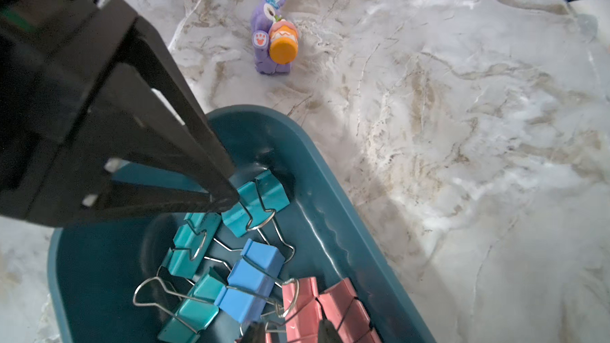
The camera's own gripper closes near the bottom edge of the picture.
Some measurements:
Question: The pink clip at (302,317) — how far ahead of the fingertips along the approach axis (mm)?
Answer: The pink clip at (302,317) is 45 millimeters ahead.

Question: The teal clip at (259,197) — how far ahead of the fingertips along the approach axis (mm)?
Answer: The teal clip at (259,197) is 95 millimeters ahead.

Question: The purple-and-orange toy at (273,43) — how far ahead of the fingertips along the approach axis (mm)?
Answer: The purple-and-orange toy at (273,43) is 167 millimeters ahead.

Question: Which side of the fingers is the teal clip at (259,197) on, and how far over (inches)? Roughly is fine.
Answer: Should be 1 inch to the left.

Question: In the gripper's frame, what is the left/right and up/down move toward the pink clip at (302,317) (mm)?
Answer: It's 6 millimeters right and 47 millimeters down.

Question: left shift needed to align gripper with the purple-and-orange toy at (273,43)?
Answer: yes

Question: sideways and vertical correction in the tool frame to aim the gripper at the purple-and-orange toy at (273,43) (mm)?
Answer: Move 17 millimeters left and 114 millimeters up.

